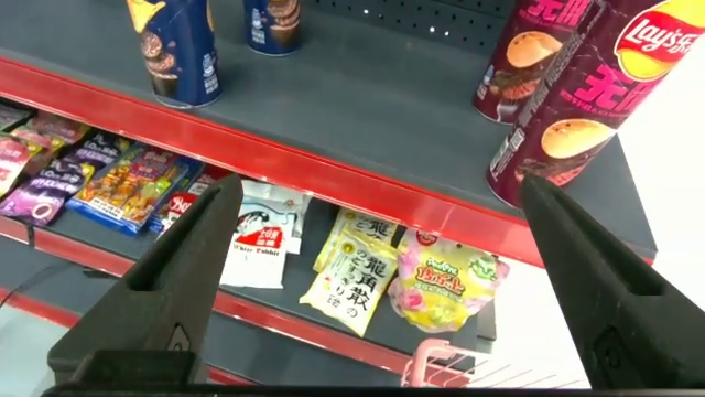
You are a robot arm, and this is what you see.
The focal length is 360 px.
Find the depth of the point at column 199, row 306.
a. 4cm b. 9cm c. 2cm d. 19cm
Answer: b
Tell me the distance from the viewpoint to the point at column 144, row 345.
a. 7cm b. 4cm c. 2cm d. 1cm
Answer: a
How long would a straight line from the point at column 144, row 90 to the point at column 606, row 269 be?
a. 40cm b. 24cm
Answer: a
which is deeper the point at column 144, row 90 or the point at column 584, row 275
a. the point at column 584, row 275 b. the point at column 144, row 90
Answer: b
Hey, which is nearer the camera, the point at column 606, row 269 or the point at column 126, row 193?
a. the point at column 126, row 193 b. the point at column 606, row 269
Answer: b
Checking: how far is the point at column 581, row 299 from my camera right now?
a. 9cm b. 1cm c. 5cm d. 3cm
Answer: a
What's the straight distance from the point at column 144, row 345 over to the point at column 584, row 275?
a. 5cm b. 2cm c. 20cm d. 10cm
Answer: d
